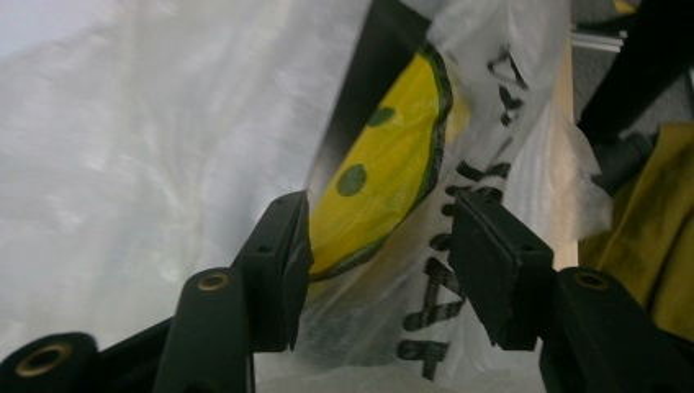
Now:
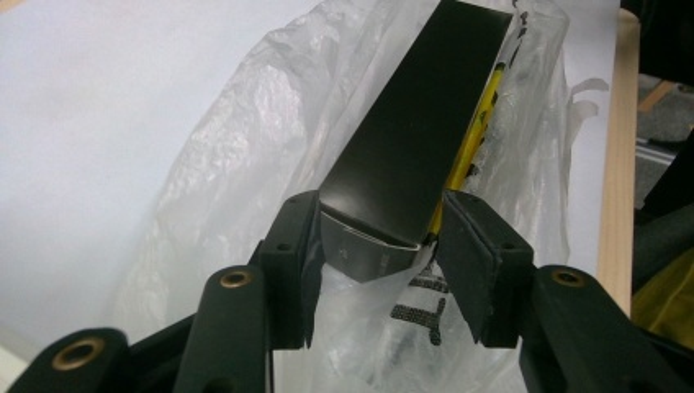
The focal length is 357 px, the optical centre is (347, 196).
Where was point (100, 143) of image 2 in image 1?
out of view
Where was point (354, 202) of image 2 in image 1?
hidden
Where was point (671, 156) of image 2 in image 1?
[598, 38]
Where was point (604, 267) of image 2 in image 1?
hidden
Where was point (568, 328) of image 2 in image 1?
on the gripper
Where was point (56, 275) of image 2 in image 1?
out of view
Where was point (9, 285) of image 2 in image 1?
out of view
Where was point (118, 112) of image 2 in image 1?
out of view
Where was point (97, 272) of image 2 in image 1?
out of view
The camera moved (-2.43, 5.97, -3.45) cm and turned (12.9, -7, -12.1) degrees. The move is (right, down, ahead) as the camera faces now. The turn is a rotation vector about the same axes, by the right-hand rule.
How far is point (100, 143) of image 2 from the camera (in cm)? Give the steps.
Same point in image 1: out of view, so can't triangulate
Estimated depth ≈ 23.5 cm
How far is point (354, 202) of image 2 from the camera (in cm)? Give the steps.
Same point in image 1: hidden, so can't triangulate
Estimated depth ≈ 14.8 cm
